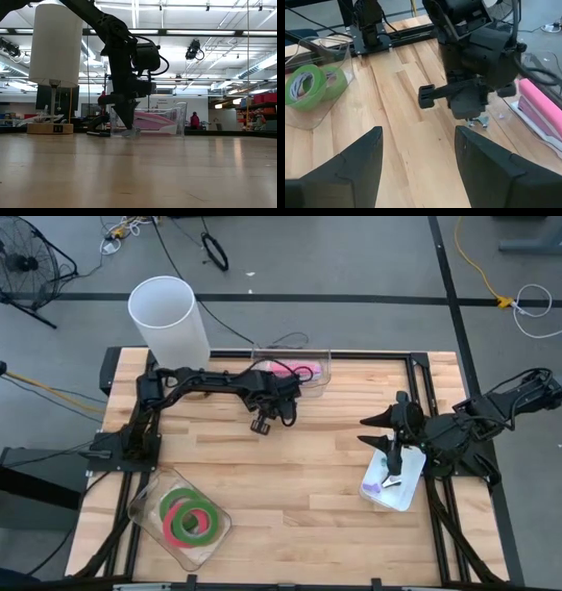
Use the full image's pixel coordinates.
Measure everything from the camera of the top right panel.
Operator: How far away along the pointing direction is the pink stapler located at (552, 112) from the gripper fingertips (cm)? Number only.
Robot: 28.3
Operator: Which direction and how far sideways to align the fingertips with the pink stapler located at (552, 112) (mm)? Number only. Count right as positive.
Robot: 284
